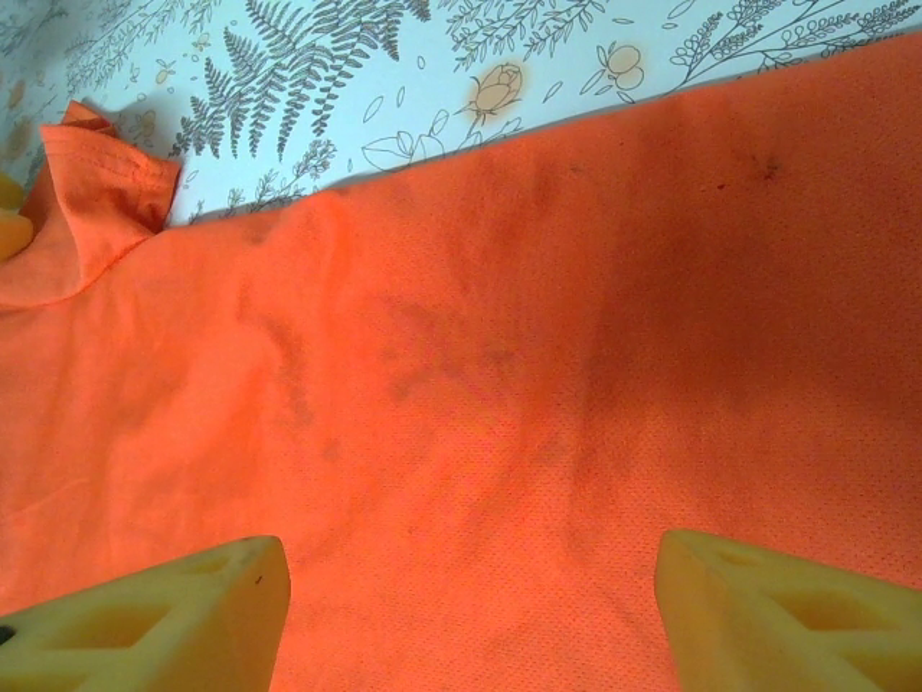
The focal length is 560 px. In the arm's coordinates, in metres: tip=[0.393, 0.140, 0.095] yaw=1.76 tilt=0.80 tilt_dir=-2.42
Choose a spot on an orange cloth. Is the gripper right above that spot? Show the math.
Orange cloth: at (476, 371)
Spot straight below the gripper: (596, 524)
Gap right in the picture ≈ -0.036 m
Gap up in the picture ≈ 0.048 m
Picture right, in the arm's axes = (cos(yaw), sin(yaw)) = (cos(1.76), sin(1.76)) = (-0.188, 0.982)
Picture up, in the arm's axes = (-sin(yaw), cos(yaw)) = (-0.982, -0.188)
Move = gap right * picture right + gap up * picture up = -0.036 * (-0.188, 0.982) + 0.048 * (-0.982, -0.188) = (-0.040, -0.044) m
Target = tip + move = (0.393, 0.140) + (-0.040, -0.044) = (0.353, 0.096) m
Distance to move = sqrt((-0.040)^2 + (-0.044)^2) = 0.059 m
Lined up (within 0.02 m)? 0.059 >= 0.02, so no
